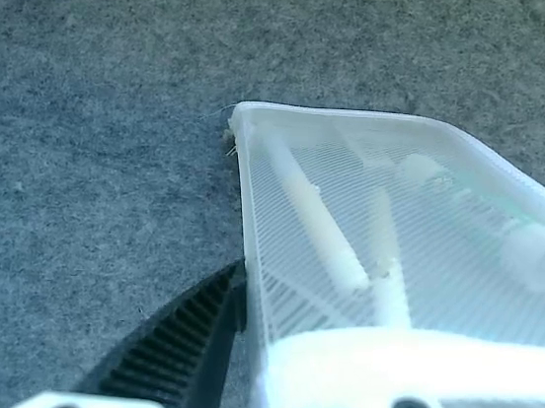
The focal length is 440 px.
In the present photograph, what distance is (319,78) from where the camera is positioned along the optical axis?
28.0 centimetres

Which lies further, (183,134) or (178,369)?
(183,134)

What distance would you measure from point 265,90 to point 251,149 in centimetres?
4.6

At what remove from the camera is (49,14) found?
10.99 inches

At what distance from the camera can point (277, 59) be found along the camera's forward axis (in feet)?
0.921

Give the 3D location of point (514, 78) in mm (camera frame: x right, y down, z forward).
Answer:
(154, -80, 291)

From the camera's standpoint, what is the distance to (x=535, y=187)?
0.264 meters

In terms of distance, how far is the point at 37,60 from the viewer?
27.2cm

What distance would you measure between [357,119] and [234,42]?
3.60 inches

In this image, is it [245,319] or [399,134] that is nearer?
[245,319]

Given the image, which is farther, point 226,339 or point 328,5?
point 328,5

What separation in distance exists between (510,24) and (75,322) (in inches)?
12.85

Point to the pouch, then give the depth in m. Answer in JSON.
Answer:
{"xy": [389, 219], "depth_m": 0.237}

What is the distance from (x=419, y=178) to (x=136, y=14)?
0.201m

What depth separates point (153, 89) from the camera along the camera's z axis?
0.271m

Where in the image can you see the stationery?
[315, 223]

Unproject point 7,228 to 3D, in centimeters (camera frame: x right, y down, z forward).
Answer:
(-15.0, 1.4, 24.9)

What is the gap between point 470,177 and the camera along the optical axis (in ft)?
0.890

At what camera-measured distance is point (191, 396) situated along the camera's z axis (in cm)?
8.6
